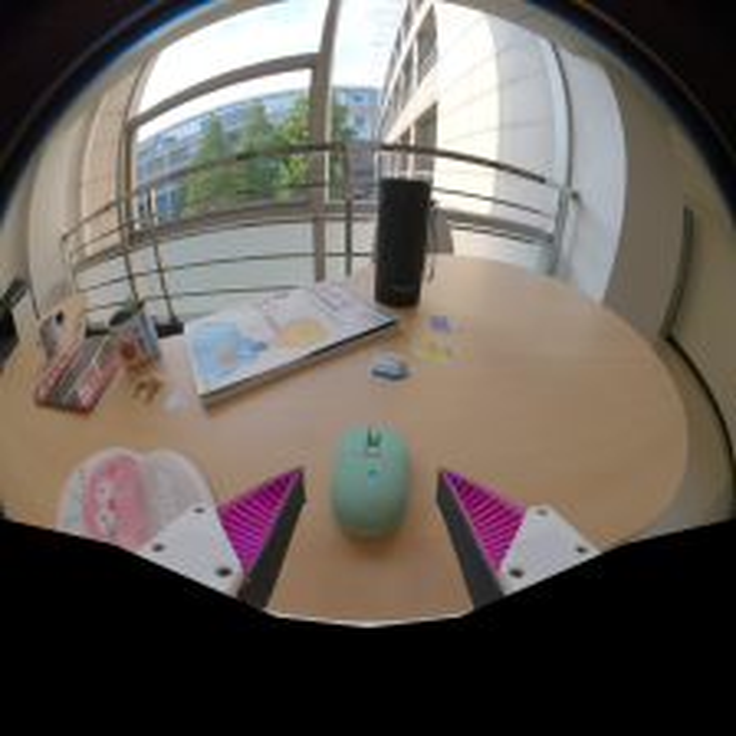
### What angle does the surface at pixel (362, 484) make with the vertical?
81°

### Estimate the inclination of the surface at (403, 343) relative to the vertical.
90°

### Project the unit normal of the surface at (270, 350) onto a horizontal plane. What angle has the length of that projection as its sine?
2°

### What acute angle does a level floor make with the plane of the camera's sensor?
51°

